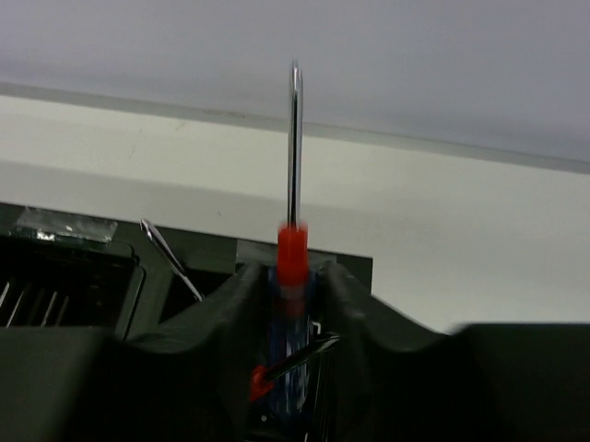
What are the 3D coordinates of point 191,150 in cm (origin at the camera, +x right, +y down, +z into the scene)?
(-9.2, -6.3, 33.2)

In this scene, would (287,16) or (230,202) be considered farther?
(230,202)

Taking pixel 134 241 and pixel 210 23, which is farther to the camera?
pixel 210 23

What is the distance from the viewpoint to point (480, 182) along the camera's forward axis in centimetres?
32.9

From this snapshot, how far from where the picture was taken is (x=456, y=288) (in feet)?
0.95

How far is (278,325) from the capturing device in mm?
118

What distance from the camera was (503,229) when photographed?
1.020 feet

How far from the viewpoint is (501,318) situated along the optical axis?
28.1 cm

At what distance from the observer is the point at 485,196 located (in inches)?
12.72

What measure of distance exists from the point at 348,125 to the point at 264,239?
0.15 metres

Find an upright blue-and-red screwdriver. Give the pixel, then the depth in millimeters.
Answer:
[294, 248], 120 millimeters

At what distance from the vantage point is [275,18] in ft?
0.86

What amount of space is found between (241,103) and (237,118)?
15 millimetres

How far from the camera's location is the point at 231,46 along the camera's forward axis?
0.29 m

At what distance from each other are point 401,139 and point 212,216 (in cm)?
19.6

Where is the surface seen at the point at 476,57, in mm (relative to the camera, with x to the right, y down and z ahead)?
(137, -121, 267)

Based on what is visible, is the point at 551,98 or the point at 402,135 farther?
the point at 402,135

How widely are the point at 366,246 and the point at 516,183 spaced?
0.16 meters
